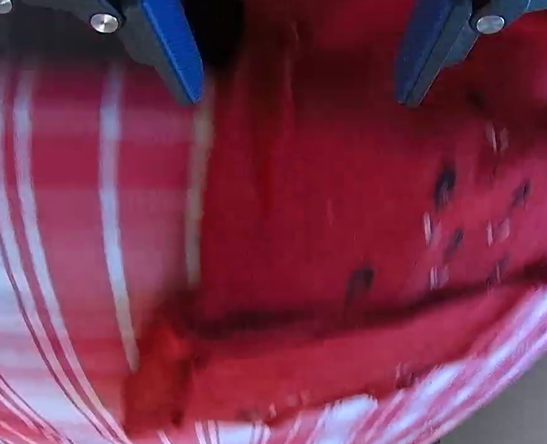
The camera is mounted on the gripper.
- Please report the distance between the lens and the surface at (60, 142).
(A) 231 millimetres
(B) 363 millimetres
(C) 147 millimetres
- C
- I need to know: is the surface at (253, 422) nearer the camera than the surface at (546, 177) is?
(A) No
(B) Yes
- A
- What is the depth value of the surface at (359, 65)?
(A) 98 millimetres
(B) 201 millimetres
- B
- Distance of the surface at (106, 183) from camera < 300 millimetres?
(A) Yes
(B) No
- A
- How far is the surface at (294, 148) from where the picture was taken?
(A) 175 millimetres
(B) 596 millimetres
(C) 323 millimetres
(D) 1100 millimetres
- A
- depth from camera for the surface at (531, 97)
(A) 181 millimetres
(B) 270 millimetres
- B
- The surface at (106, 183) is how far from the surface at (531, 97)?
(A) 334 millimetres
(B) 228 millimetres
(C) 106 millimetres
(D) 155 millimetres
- A
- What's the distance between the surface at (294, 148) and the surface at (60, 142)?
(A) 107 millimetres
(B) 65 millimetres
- A
